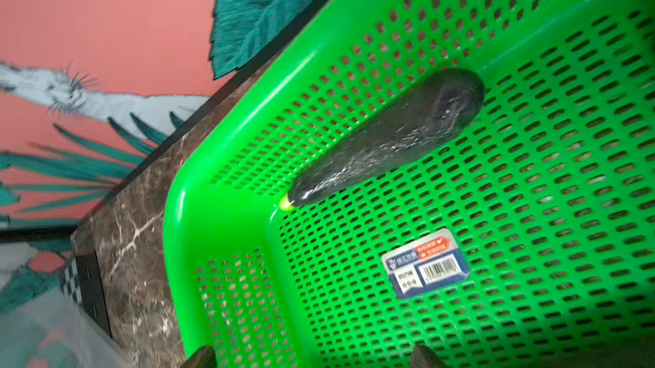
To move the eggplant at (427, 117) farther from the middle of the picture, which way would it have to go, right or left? Right
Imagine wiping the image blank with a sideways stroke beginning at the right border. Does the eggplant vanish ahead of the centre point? Yes
